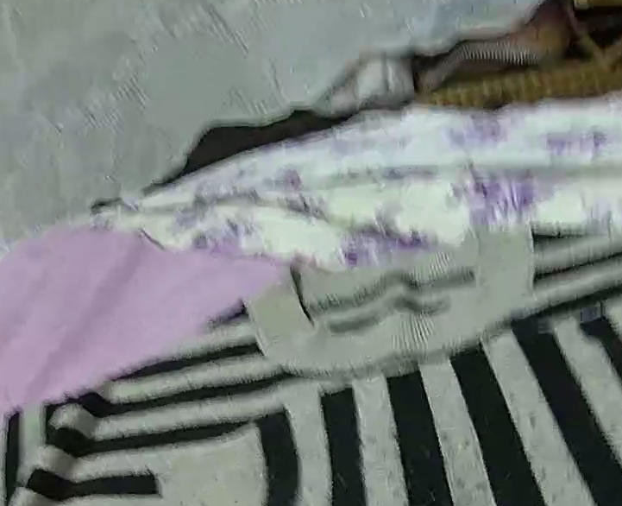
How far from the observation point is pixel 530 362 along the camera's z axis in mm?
196

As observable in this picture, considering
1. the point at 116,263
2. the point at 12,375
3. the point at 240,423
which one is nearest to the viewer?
the point at 240,423

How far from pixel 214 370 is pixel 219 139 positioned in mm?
453

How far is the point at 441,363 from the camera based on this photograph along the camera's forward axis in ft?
0.704

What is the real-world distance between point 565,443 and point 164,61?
2.061 feet

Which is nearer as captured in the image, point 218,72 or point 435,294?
point 435,294

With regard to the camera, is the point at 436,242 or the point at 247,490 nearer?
the point at 247,490

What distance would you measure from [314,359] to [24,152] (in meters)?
0.708

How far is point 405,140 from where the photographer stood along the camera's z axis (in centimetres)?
38.9

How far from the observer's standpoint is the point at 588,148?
287 mm

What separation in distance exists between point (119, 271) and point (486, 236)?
0.325 metres

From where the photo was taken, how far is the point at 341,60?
0.561 metres

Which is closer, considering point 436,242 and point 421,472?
point 421,472

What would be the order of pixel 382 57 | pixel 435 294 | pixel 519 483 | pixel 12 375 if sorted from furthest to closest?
1. pixel 382 57
2. pixel 12 375
3. pixel 435 294
4. pixel 519 483

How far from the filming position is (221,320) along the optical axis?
0.312 m

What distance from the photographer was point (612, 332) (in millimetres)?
189

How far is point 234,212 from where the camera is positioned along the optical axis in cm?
45.5

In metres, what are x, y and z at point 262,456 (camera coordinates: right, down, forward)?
(-0.020, 0.081, 0.202)

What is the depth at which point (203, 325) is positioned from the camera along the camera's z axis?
1.040 ft

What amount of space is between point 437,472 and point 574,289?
114 millimetres

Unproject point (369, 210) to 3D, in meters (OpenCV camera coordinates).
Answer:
(0.038, -0.029, 0.348)

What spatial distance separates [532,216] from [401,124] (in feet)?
0.638

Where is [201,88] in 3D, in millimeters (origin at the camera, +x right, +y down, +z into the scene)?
(-135, -213, 639)
